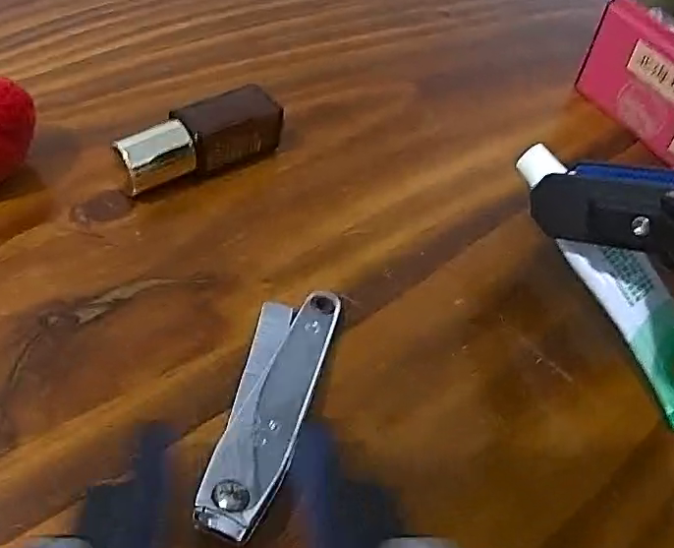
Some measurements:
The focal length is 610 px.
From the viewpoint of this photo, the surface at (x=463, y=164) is 9.1 inches away.
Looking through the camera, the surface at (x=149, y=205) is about 7.4 inches away.
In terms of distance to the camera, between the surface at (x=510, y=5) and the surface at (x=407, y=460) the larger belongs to the surface at (x=510, y=5).
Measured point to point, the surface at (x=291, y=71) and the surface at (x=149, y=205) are 4.1 inches apart.
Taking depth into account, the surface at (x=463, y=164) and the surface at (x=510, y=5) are 7.8 inches apart.
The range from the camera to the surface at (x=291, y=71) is 10.1 inches.
